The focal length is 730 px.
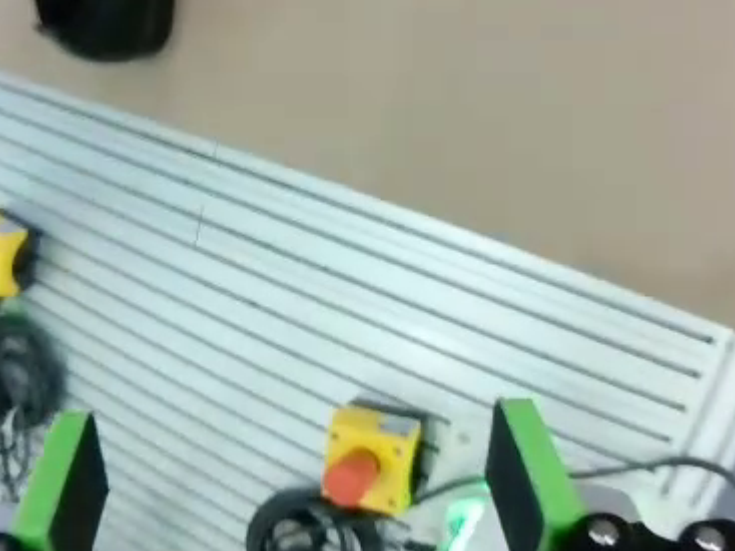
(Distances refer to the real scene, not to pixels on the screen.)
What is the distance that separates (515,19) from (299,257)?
0.320 metres

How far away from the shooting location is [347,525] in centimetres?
68.0

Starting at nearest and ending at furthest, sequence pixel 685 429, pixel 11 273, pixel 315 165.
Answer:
pixel 315 165
pixel 685 429
pixel 11 273

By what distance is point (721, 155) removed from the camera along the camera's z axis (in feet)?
1.261

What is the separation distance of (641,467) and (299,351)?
32.7cm

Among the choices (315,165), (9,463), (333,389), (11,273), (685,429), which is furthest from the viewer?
(9,463)

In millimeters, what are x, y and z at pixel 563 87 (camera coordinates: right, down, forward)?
(117, -108, 410)

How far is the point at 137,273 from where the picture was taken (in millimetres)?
738

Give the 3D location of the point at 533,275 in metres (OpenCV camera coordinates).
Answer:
(0.134, 0.001, 0.579)

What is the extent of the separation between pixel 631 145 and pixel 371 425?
0.328 metres

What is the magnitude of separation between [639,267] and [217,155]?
0.409 meters

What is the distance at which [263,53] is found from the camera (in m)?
0.478

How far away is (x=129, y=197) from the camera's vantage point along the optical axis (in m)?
0.721

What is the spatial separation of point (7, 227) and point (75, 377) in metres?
0.195

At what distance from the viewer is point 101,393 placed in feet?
2.629

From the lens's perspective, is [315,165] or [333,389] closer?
[315,165]

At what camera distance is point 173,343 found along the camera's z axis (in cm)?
73.9

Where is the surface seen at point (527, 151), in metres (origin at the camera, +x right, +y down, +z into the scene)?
(0.097, -0.073, 0.427)

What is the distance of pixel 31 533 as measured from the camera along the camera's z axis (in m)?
0.093

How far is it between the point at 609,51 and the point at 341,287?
1.092 ft

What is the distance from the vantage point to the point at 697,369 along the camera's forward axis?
0.543 metres

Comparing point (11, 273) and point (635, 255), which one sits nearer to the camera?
point (635, 255)
